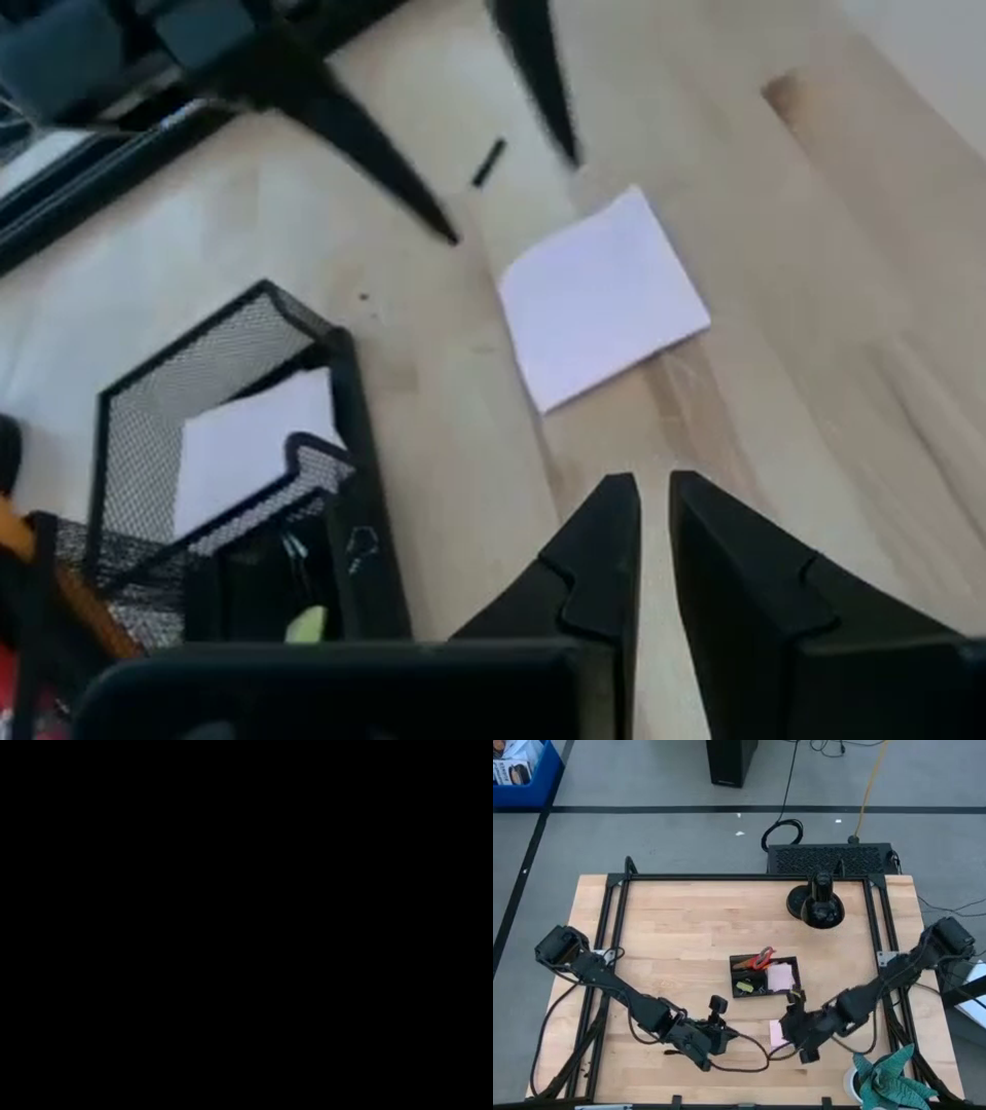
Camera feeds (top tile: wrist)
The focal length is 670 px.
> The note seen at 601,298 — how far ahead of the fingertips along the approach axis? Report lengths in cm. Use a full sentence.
The note seen at 601,298 lies ahead of the gripper tips, along the gripper axis, by 16.5 centimeters.
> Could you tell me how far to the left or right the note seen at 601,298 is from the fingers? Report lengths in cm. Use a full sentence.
The off-center distance of the note seen at 601,298 from the gripper centerline is 0.4 centimeters left.
